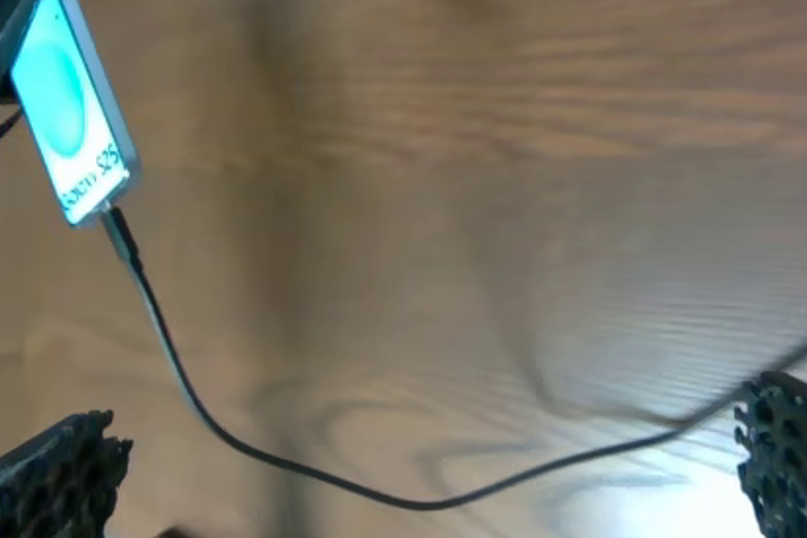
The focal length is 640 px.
What side-to-side motion aligns the claw with the phone seen at 71,110?
(a) left by 14 cm
(b) right by 14 cm
(a)
Advance the TCP 9 cm along its approach direction: would it remain short of the phone seen at 71,110?
(a) No
(b) Yes
(b)
